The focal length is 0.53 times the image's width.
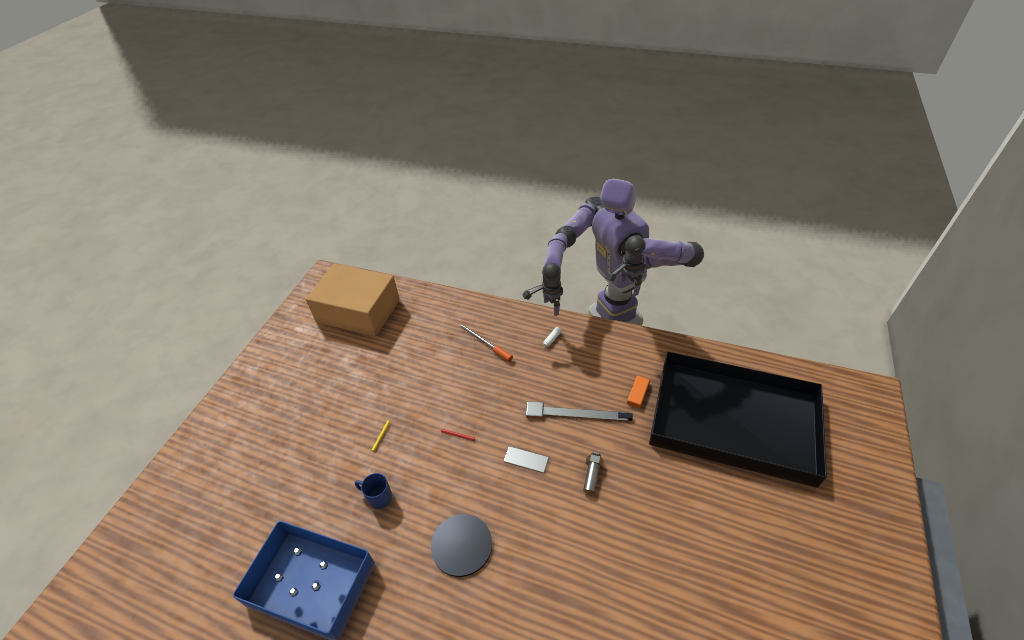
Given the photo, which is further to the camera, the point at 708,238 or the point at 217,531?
the point at 708,238

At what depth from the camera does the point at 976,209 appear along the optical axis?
8.378ft

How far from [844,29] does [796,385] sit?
4.997 metres

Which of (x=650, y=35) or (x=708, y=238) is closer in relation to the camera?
(x=708, y=238)

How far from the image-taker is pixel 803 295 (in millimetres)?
3442

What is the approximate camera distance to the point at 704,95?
5.236 m

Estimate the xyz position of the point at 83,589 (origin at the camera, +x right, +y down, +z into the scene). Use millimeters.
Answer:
(-1235, 777, 1609)

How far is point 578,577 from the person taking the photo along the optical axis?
1574 millimetres

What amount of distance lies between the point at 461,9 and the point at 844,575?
6529mm

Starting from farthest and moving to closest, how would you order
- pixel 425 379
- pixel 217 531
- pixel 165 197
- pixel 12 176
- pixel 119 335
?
1. pixel 12 176
2. pixel 165 197
3. pixel 119 335
4. pixel 425 379
5. pixel 217 531

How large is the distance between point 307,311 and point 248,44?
226.14 inches

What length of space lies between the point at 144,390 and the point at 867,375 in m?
3.552

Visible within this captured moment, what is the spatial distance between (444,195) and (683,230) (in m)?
1.803

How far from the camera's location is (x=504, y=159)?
463.2 cm

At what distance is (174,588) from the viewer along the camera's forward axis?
1.600 m

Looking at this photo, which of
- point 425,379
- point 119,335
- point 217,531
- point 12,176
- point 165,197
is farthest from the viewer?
point 12,176

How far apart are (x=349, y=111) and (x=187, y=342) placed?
2896mm

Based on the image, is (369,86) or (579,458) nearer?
(579,458)

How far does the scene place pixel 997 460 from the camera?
6.700ft

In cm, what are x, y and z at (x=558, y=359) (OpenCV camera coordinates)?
(17.5, 14.9, 210.5)

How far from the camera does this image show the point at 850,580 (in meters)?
1.539

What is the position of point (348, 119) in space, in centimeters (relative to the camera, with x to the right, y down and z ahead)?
(-152.6, -187.1, 521.1)

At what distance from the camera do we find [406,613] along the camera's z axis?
1.530m
